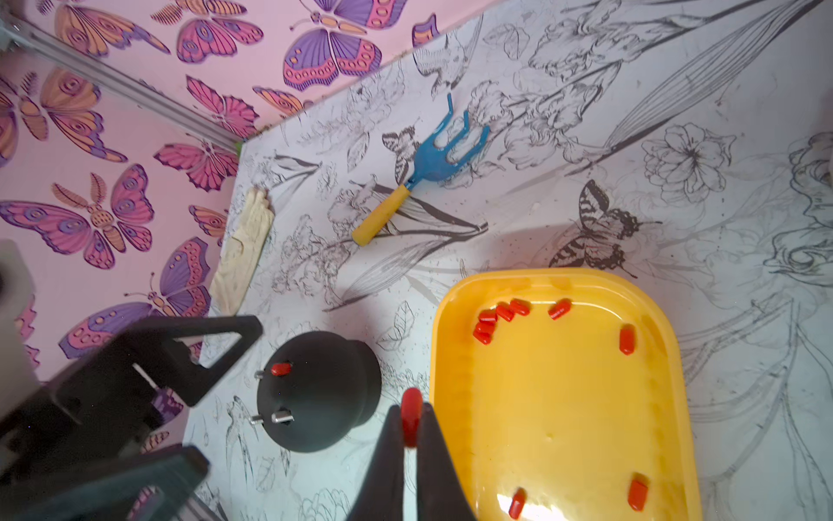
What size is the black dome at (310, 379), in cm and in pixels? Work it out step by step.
Actual size ≈ 11.0 cm
Opposite edges: (285, 343), (347, 432)
Size in pixels = √((347 − 285)² + (432 − 343)²) = 108 px
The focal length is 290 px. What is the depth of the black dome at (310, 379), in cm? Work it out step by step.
Depth = focal length × actual size / size in pixels = 290 × 11.0 / 108 = 29.5 cm
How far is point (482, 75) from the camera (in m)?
0.369
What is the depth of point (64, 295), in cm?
53.5
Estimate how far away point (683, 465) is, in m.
0.157
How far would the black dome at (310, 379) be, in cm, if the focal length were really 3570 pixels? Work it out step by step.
Depth = focal length × actual size / size in pixels = 3570 × 11.0 / 108 = 363.6 cm
